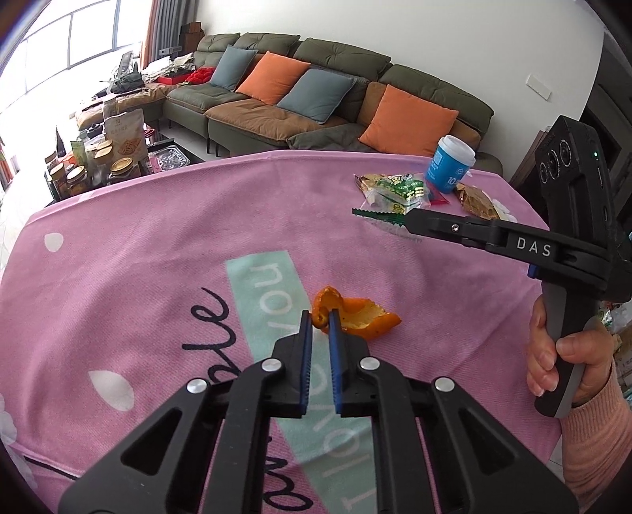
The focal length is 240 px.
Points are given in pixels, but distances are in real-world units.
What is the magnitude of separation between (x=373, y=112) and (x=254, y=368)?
138.3 centimetres

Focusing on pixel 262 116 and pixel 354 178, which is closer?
pixel 354 178

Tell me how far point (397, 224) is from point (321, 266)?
0.202 ft

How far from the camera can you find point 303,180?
215 millimetres

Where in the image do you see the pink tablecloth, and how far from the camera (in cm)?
(158, 245), 13.8 cm

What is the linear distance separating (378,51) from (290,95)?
652mm

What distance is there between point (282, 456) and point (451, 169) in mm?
340

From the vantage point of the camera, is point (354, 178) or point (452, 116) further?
point (452, 116)

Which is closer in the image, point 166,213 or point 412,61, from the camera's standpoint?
point 166,213

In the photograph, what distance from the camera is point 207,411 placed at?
0.184ft

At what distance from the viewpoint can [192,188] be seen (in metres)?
0.178

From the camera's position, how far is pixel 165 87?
1329mm

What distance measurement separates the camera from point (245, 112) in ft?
3.661

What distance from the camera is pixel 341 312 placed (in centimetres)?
12.7

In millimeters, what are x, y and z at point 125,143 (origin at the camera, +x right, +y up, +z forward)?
(-665, 381, 568)

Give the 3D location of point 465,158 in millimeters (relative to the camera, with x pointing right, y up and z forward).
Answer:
(188, 124, 253)

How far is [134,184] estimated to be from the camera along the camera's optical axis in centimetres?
16.8

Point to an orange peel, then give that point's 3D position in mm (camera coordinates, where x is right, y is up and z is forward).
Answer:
(358,318), at (22, -37, 134)

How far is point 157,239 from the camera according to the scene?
0.461 feet
